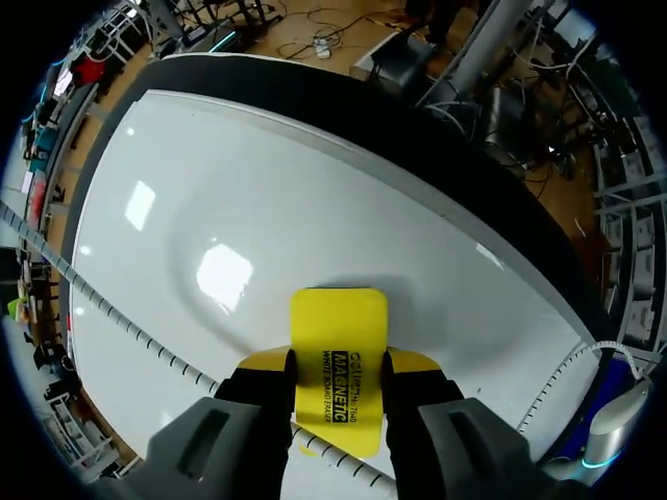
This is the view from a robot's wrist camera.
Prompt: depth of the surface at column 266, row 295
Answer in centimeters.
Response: About 13.7 centimeters.

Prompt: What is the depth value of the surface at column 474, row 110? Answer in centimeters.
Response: Somewhere near 64.2 centimeters.

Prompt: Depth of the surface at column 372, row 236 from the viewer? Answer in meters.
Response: The camera is 0.137 meters from the surface at column 372, row 236.

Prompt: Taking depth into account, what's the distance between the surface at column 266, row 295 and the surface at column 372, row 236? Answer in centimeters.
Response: I get 7.8 centimeters.

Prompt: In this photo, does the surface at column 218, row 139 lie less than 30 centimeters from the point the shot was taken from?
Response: yes

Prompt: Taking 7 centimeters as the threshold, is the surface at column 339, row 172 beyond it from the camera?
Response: yes

